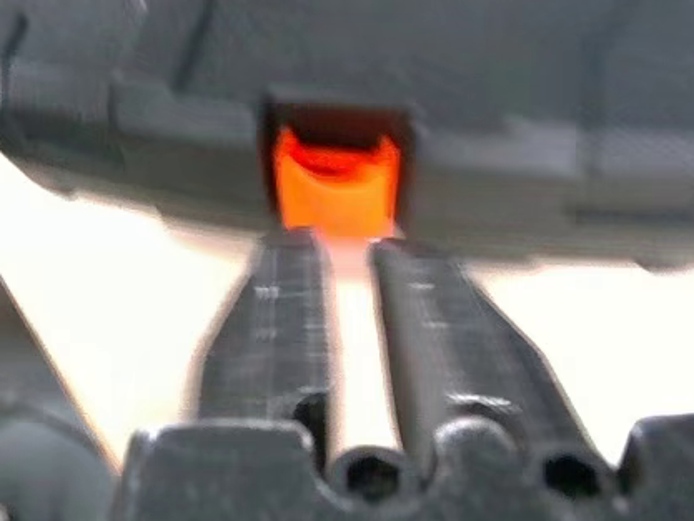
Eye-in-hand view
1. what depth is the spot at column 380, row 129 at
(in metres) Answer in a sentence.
Relative to the camera, the spot at column 380, row 129 sits at a depth of 0.157 meters.
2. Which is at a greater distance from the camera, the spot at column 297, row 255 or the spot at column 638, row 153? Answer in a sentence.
Of the two, the spot at column 297, row 255 and the spot at column 638, row 153, the farther is the spot at column 638, row 153.
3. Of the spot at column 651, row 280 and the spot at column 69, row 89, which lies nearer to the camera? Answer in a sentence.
Weighing the spot at column 651, row 280 against the spot at column 69, row 89 for camera distance, the nearer is the spot at column 69, row 89.
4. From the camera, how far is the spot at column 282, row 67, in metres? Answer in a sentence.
Measured from the camera, the spot at column 282, row 67 is 0.159 meters away.
